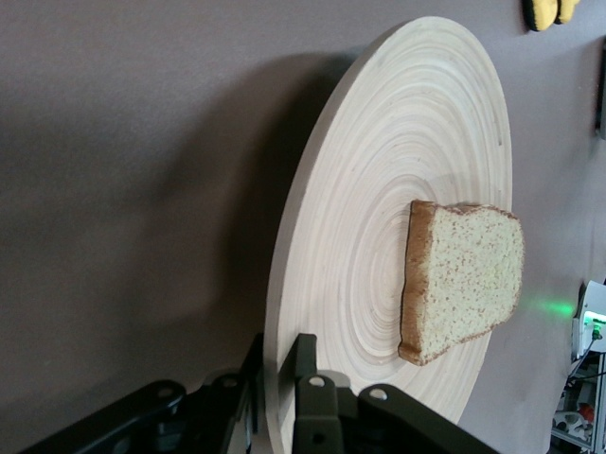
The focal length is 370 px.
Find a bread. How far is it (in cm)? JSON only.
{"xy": [466, 248], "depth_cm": 27.5}
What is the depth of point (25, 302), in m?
0.120
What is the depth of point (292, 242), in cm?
12.9
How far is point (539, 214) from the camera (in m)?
0.584
